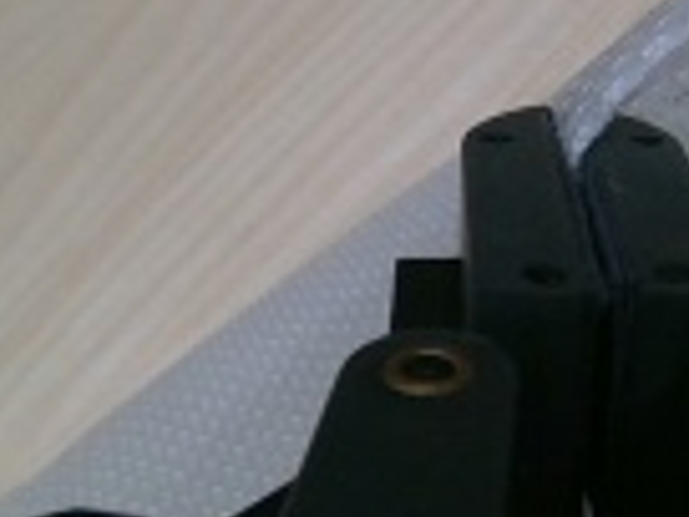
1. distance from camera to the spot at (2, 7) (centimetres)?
32cm
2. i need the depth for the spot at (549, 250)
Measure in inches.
3in
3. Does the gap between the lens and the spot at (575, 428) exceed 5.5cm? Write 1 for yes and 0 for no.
1
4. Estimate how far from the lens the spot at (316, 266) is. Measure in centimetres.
27cm
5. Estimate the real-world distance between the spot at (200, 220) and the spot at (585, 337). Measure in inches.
8in
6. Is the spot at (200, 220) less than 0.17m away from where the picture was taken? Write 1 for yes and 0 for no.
0
